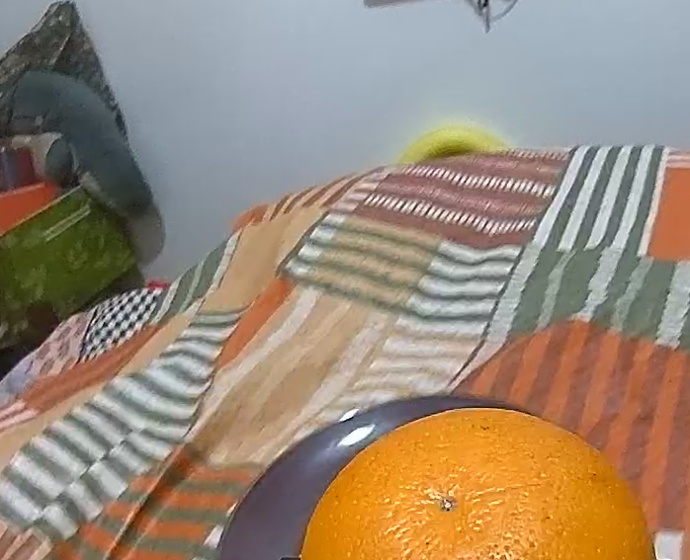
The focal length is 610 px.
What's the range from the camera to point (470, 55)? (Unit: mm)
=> 1235 mm
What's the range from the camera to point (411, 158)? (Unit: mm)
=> 1357 mm
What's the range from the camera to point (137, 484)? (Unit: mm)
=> 378 mm
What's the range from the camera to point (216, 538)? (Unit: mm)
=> 309 mm
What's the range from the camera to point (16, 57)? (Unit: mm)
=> 1460 mm
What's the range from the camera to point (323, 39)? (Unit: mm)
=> 1332 mm
